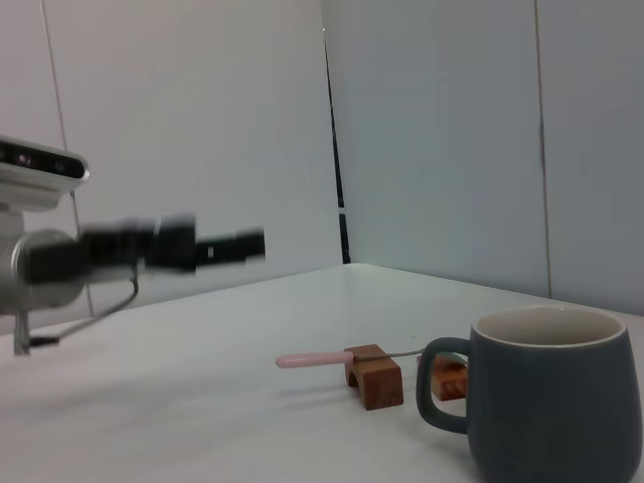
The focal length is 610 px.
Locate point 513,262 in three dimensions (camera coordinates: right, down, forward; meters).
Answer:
(0.232, 0.024, 0.769)

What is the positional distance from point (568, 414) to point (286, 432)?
202mm

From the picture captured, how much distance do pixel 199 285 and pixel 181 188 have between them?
0.148 m

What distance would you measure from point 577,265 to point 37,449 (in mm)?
563

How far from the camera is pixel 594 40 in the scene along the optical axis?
24.80 inches

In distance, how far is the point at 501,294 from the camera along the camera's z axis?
0.765m

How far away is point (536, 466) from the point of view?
31.1 cm

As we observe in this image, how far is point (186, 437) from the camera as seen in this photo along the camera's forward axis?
439mm

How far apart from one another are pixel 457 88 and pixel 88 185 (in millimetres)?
508

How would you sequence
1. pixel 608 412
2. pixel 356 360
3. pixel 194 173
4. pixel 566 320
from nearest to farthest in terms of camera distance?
1. pixel 608 412
2. pixel 566 320
3. pixel 356 360
4. pixel 194 173

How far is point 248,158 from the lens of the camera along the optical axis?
93.9 centimetres

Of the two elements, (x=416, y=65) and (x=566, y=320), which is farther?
(x=416, y=65)

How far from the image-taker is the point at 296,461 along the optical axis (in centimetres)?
39.0

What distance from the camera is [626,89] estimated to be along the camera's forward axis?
2.006 feet

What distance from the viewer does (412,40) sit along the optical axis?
84.7cm

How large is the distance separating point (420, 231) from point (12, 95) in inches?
22.63

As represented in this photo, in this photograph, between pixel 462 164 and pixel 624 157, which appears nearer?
pixel 624 157

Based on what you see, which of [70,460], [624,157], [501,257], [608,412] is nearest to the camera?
[608,412]

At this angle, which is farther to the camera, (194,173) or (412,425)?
(194,173)

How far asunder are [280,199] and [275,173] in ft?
0.140

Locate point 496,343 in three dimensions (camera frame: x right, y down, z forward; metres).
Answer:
(0.088, 0.053, 0.322)

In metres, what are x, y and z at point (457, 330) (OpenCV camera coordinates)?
(0.133, 0.091, 0.634)

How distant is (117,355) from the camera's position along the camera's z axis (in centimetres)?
64.9
